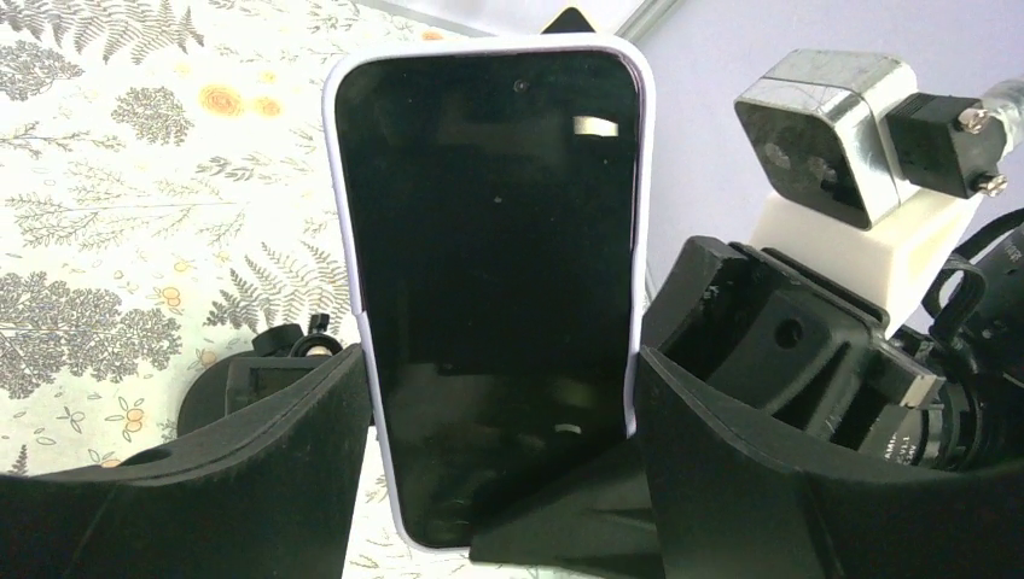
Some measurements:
- For a two-finger grasp, how wide is the phone?
Options: 1.8 in | 3.0 in
- 3.0 in
